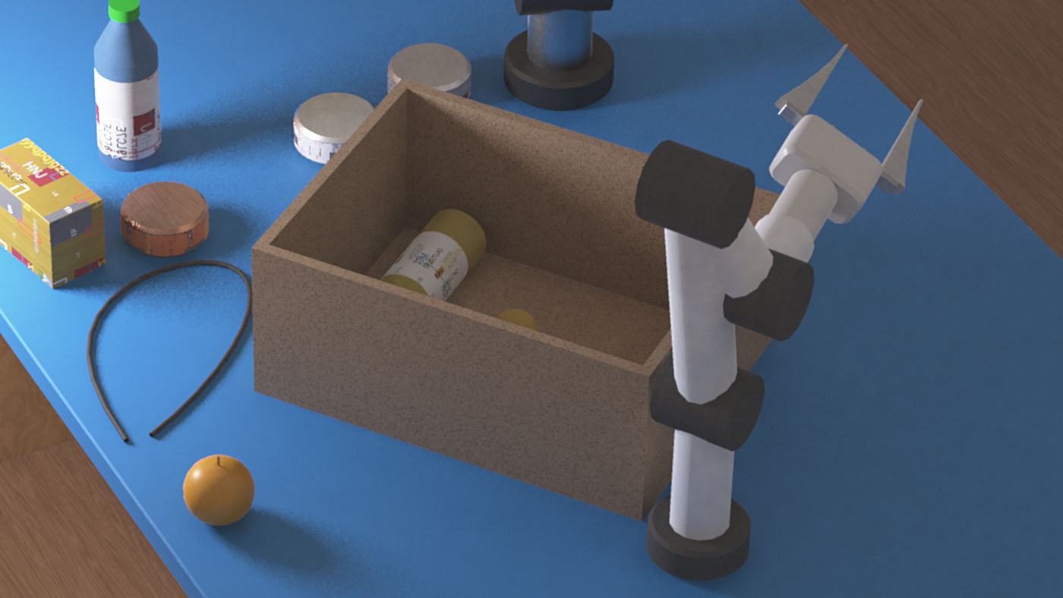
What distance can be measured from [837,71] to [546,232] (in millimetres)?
463

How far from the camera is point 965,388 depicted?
4248mm

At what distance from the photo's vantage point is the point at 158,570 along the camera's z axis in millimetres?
5090

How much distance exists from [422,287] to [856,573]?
519mm

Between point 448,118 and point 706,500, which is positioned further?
point 448,118

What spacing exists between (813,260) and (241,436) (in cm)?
61.3

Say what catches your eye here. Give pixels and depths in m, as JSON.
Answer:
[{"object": "can", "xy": [432, 68], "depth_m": 4.572}]

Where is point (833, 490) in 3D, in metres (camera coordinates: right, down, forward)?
(0.276, 0.176, 4.127)

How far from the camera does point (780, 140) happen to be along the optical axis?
4.550 m

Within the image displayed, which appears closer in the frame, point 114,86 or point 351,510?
point 351,510

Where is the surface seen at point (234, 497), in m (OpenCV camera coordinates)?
(-0.266, 0.178, 4.033)

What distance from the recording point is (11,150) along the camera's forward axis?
4370mm

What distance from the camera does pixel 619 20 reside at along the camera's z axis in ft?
15.451

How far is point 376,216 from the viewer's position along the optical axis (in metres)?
4.340

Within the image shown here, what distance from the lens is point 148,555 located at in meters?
5.110

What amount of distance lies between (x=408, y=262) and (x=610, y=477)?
0.339 meters

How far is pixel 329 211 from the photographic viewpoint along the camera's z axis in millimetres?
4226
